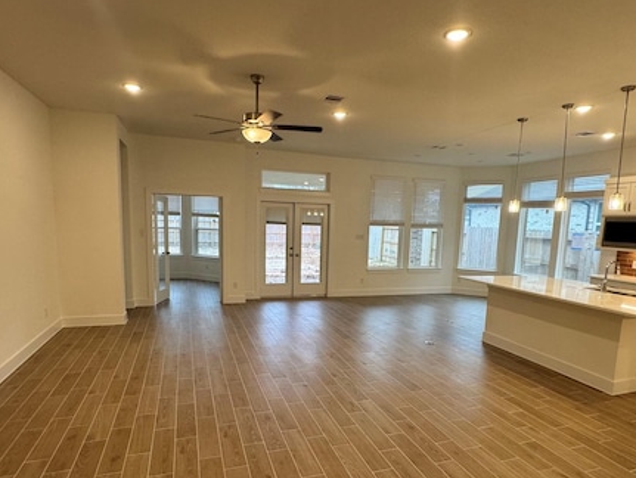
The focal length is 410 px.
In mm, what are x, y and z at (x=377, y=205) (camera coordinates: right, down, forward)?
(1325, -695, 9327)

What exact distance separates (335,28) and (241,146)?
16.1ft

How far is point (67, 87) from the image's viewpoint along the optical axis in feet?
15.6

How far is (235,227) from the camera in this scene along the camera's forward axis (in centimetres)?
783

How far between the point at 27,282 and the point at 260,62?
3.49m

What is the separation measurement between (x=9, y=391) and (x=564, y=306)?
18.0 feet

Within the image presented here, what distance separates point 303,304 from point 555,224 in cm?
512

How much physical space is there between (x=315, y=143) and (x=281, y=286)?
119 inches

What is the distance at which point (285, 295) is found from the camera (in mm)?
8734

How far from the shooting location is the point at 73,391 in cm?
366

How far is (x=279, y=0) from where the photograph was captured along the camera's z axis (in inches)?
110

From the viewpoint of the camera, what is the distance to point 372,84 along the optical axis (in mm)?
4272

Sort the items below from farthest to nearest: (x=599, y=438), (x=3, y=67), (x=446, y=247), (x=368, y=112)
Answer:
(x=446, y=247) → (x=368, y=112) → (x=3, y=67) → (x=599, y=438)

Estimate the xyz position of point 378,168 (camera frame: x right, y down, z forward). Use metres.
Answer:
(1.33, -1.49, 9.24)

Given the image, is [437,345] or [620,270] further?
[620,270]

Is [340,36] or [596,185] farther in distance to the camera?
[596,185]

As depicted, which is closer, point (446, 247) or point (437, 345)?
point (437, 345)

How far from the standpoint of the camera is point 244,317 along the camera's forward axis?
22.0 feet

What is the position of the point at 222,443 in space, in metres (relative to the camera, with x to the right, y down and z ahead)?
(-0.68, 1.47, 2.84)

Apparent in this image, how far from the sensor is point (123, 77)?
4331mm

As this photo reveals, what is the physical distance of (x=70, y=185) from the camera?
567 cm

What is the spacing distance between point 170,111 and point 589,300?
5.38m

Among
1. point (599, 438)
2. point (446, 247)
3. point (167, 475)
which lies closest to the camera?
point (167, 475)
